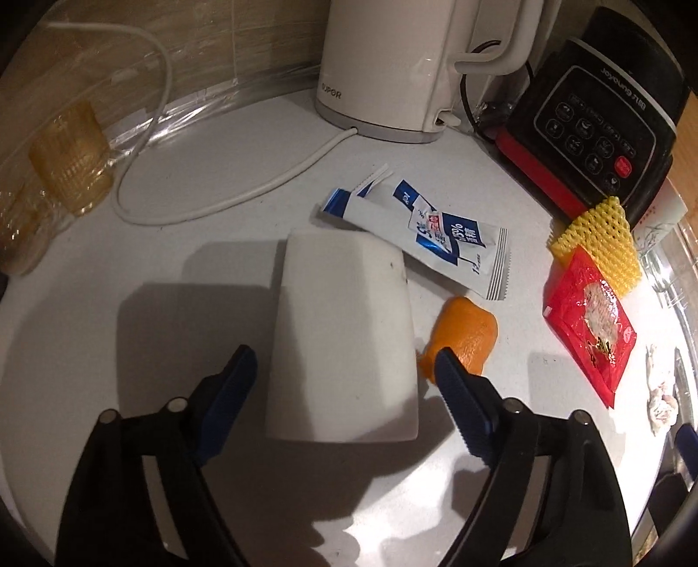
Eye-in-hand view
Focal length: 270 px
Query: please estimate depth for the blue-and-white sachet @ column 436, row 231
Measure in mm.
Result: around 150 millimeters
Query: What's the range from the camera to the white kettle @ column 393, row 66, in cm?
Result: around 16.1 centimeters
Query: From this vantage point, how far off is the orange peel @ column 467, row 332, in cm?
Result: around 12.8 centimeters
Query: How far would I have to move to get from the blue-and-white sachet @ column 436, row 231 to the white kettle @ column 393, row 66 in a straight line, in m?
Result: around 0.146 meters
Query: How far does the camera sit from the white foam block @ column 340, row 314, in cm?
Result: around 11.4 centimeters
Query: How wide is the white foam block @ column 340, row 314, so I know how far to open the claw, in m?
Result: around 0.061 meters
